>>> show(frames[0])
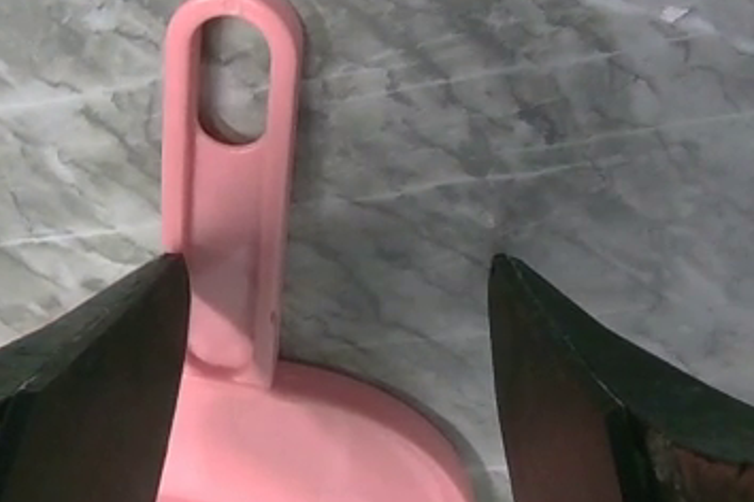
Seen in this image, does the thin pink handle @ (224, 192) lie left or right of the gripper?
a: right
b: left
b
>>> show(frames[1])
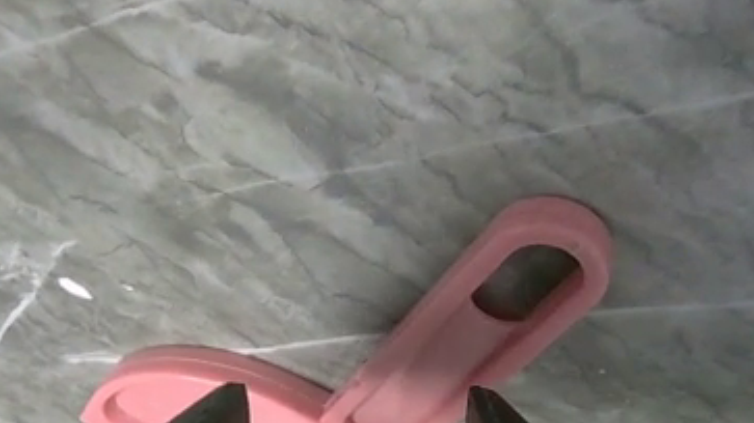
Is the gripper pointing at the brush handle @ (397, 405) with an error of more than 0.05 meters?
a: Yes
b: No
b
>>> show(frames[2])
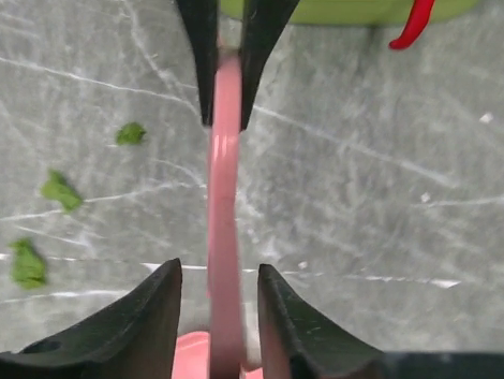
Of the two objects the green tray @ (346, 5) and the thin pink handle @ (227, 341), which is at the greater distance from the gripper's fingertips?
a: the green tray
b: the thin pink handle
a
